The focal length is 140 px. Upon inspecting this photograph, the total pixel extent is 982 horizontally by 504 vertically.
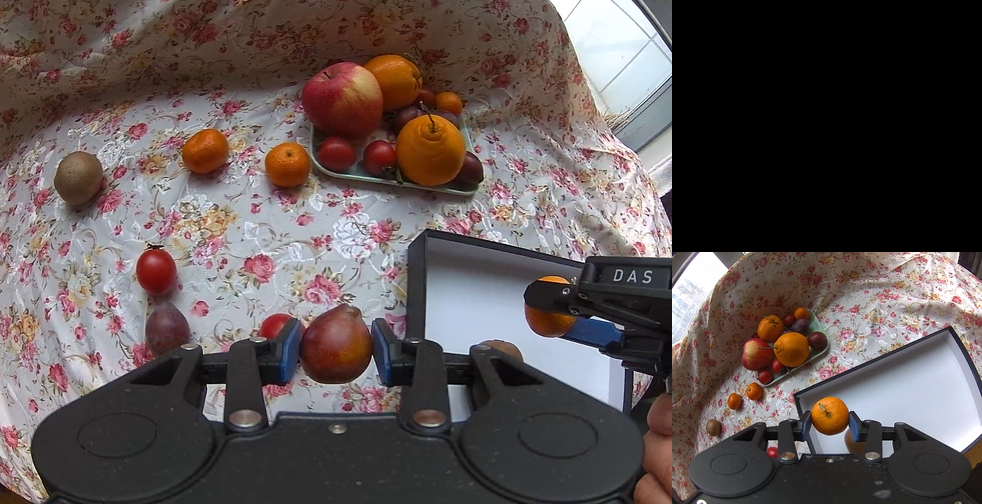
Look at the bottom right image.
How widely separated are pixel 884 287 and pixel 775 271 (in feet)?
0.89

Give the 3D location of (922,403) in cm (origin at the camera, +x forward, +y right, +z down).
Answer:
(21.2, 15.8, 4.2)

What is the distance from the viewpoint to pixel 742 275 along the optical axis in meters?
0.22

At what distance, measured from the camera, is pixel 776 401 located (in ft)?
0.96

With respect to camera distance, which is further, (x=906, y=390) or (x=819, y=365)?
(x=819, y=365)

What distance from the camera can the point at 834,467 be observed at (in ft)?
0.17

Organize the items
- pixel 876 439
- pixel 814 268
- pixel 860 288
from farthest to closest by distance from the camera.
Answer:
pixel 860 288
pixel 814 268
pixel 876 439

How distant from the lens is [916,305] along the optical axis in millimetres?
244

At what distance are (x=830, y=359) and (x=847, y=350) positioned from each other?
1.43 inches

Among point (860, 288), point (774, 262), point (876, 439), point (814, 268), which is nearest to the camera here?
point (876, 439)

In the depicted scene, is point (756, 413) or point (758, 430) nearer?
point (758, 430)

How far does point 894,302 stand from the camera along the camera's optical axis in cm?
26.9

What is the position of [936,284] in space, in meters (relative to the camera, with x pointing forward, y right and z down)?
(0.242, 0.281, -0.252)

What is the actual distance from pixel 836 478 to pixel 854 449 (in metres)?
0.16

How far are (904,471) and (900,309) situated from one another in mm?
317

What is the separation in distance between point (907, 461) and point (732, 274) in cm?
40.7

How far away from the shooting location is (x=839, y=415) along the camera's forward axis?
0.396ft

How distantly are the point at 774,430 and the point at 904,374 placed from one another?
0.23 meters

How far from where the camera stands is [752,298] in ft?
0.85

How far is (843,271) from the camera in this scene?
1.005ft

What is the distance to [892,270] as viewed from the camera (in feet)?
1.00

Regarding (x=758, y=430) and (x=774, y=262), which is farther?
(x=774, y=262)

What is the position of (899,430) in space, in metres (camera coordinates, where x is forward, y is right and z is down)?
(0.077, 0.042, 0.031)
